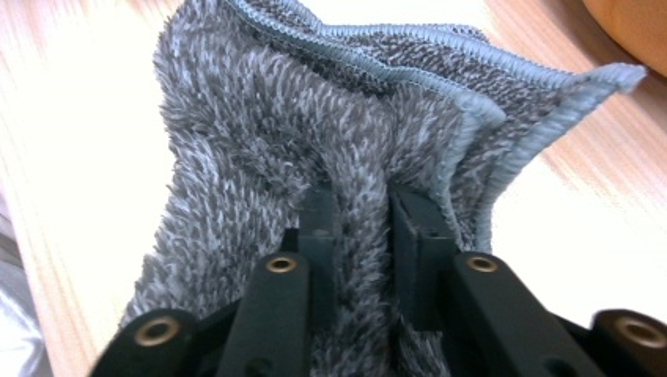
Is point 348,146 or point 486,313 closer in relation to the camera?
point 486,313

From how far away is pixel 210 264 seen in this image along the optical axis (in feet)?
0.312

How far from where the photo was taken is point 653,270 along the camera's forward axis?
11.1 cm

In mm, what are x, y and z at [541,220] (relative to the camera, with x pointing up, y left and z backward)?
(-11, -71, -116)

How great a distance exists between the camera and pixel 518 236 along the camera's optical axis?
0.376ft

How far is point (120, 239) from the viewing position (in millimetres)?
116

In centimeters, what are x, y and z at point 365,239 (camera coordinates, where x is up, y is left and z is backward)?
(-1.3, -0.9, -9.0)

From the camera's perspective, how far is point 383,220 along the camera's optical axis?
0.300ft

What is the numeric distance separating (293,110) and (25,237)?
0.339 feet

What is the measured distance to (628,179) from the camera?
120 mm

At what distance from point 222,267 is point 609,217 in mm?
128

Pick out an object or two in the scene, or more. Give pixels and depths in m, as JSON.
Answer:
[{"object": "cloth", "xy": [260, 126], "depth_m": 0.106}]

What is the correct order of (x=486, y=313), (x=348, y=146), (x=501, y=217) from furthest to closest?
(x=501, y=217) > (x=348, y=146) > (x=486, y=313)

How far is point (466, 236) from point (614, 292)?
6.0 cm

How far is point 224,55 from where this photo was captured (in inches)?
4.29

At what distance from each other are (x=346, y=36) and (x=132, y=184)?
92 millimetres

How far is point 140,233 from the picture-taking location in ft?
0.383

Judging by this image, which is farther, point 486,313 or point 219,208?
point 219,208
